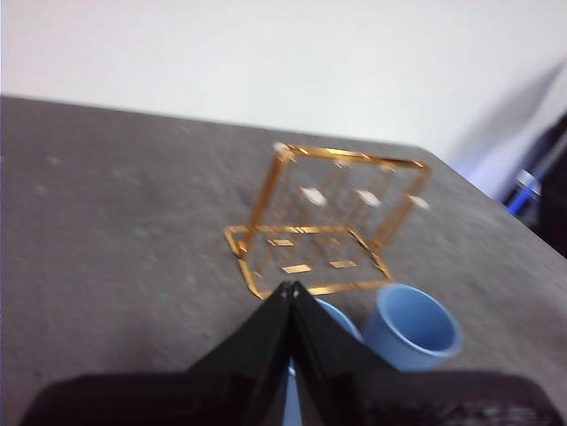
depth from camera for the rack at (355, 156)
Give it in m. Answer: 0.491 metres.
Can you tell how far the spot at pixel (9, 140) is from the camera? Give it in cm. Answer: 55.4 centimetres.
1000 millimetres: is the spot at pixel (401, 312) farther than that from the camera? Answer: No.
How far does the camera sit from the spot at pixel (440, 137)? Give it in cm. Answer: 123.6 centimetres.
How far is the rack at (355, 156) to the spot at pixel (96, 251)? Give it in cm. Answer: 31.9 centimetres.
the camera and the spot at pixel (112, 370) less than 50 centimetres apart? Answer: Yes.
